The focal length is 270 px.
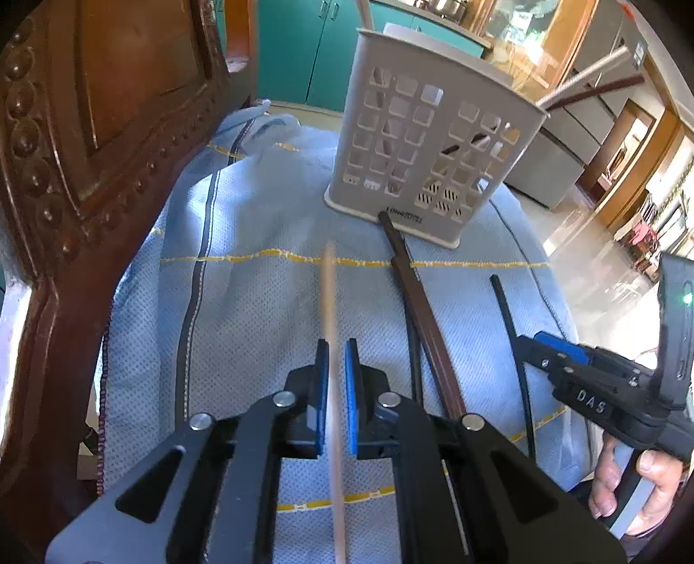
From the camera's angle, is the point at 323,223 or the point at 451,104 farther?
the point at 323,223

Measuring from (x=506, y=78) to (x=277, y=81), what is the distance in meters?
1.402

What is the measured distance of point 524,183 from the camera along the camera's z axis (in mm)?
1401

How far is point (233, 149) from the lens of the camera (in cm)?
20.1

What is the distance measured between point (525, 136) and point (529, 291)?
0.431 ft

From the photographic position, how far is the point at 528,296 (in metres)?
0.194

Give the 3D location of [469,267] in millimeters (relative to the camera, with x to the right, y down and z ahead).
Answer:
(94, -11, 193)

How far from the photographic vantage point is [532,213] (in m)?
1.388

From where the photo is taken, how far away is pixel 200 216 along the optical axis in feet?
0.499

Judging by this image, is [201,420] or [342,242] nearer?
[201,420]

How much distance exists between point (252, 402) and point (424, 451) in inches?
3.01

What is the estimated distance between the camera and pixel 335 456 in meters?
0.099

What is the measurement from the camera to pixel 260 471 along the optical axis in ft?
0.154

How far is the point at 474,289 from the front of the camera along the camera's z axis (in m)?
0.181

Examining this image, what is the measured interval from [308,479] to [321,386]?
0.050m

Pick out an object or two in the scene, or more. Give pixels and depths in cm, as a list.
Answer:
- white slotted utensil holder [430, 151]: 15.8 cm
- pale chopstick [329, 300]: 13.9 cm
- blue cloth [260, 216]: 16.2 cm

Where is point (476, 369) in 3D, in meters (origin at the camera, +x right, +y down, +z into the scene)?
(0.078, 0.052, 0.143)

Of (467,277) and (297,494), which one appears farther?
(467,277)
